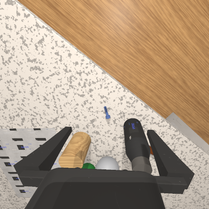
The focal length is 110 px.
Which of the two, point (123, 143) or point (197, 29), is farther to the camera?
point (197, 29)

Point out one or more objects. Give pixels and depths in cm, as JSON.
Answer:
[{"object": "ball", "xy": [107, 163], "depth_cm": 27.3}, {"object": "cylinder", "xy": [75, 151], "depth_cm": 23.5}, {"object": "bottle", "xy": [136, 146], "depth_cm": 18.0}, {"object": "bolt", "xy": [106, 113], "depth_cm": 25.7}]

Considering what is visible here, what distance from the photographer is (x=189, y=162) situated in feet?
0.962

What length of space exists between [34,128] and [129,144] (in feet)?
0.835

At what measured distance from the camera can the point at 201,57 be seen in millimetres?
727

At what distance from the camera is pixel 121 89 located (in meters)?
0.240

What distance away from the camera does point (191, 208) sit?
1.206 ft

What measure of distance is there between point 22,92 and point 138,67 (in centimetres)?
75.0

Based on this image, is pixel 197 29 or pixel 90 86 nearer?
pixel 90 86

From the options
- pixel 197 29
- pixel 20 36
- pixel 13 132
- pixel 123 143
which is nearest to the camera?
pixel 20 36

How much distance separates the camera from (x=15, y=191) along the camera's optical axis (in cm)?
42.5

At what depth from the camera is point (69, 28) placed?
0.786 m

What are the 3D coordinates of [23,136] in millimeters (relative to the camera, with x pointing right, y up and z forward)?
(-216, -88, 324)

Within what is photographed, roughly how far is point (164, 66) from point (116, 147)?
765 mm

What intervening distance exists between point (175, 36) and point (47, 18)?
885 mm

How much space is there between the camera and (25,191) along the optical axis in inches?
16.50

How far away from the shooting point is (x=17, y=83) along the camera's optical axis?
0.267 meters

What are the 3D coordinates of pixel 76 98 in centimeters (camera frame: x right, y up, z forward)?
(-6.1, 1.4, 26.2)
